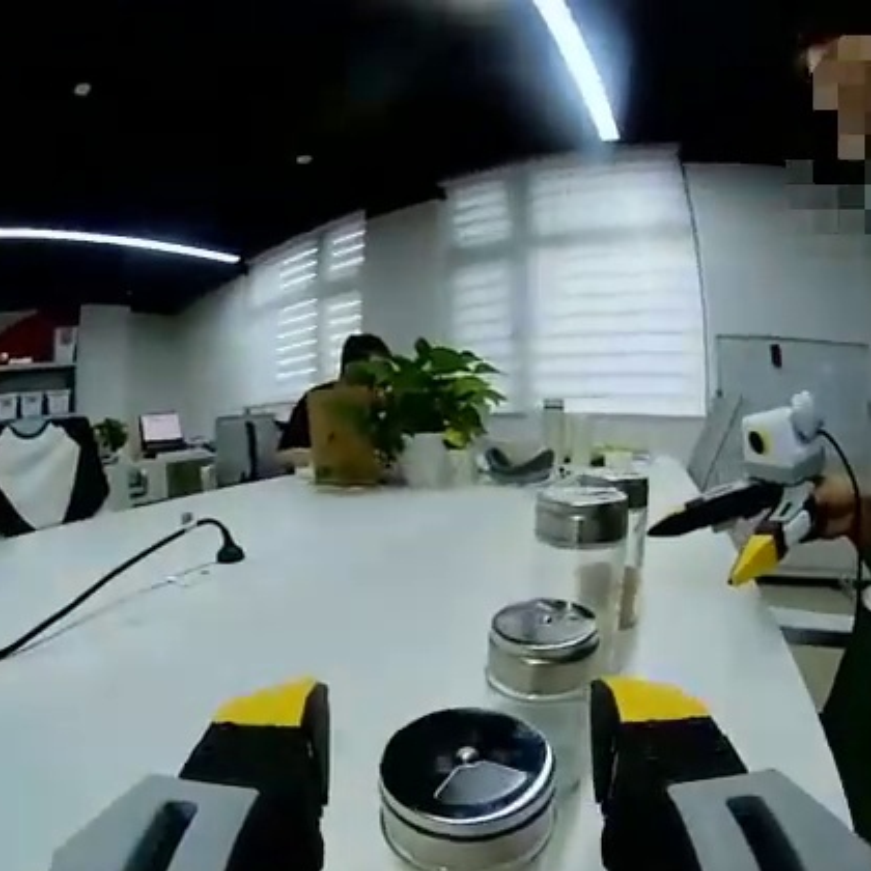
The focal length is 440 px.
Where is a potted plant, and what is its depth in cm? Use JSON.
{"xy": [434, 395], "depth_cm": 99.8}
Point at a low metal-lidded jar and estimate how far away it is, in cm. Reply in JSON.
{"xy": [465, 772], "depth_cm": 8.5}
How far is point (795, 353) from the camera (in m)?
1.663
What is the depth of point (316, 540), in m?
0.593
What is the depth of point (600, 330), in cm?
230.2
